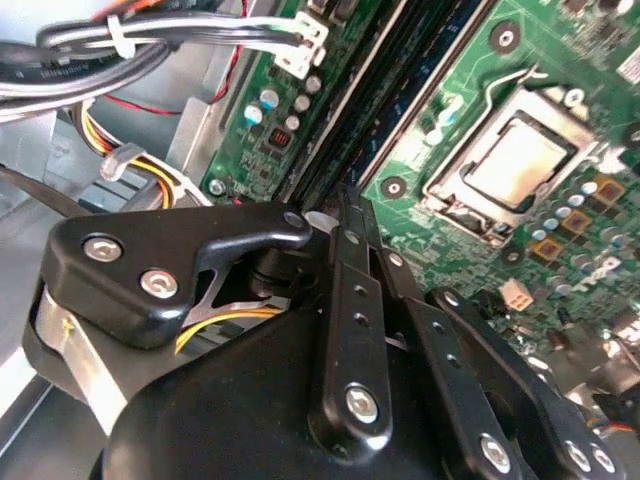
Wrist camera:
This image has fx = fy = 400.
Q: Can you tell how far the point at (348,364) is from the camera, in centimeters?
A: 7.2 cm
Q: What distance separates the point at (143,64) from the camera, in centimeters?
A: 12.2 cm
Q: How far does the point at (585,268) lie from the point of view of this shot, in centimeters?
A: 20.4 cm
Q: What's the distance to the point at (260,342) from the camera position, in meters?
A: 0.077 m
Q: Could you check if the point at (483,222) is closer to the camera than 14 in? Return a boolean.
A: True
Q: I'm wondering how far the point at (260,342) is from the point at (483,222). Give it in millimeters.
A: 151 mm
